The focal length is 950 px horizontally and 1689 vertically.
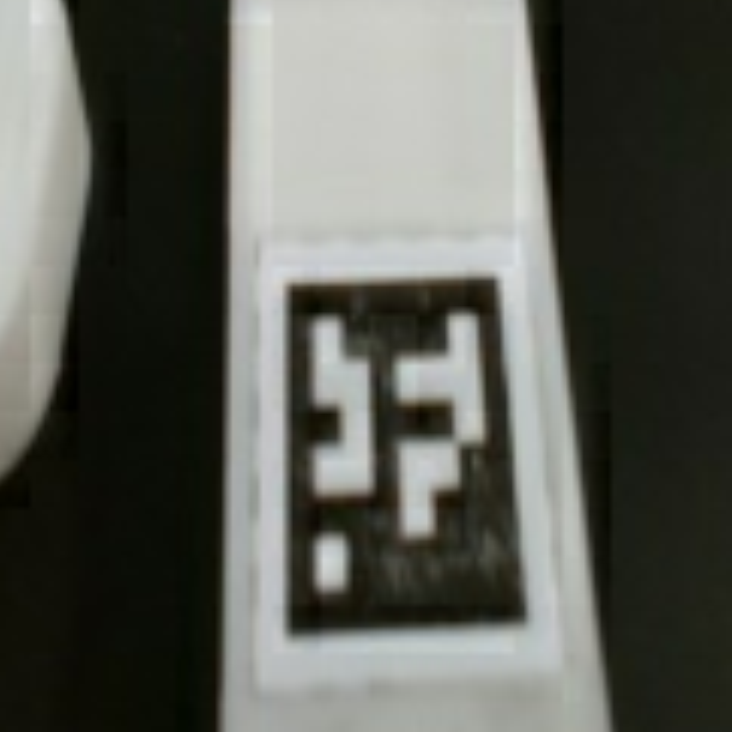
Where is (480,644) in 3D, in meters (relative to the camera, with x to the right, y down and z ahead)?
(0.010, 0.013, 0.079)

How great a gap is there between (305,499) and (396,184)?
2.1 centimetres

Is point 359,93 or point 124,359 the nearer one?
point 359,93

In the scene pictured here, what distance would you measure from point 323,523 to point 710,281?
0.221 ft

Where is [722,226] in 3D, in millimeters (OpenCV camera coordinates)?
(48, -11, 129)

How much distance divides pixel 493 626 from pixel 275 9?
0.145 feet

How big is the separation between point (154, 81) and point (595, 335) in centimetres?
6.4

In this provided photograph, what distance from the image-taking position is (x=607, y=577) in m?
0.112

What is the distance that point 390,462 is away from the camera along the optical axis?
84 millimetres

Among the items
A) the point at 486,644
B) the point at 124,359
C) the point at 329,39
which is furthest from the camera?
the point at 124,359

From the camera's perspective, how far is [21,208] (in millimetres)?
103

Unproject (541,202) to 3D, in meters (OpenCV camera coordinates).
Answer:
(0.017, -0.009, 0.094)

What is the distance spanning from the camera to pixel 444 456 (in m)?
0.084

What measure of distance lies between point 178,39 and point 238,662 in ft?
0.239

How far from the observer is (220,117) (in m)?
0.133

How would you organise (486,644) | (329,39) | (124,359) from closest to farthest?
1. (486,644)
2. (329,39)
3. (124,359)

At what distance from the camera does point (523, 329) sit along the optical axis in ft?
0.292

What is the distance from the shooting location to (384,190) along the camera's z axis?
9.3 cm

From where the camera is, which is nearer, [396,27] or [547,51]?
[396,27]

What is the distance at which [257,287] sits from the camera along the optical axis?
0.296 ft

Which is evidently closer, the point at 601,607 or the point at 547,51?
the point at 601,607

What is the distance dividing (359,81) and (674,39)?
6.3 cm

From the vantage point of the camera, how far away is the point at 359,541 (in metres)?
0.082
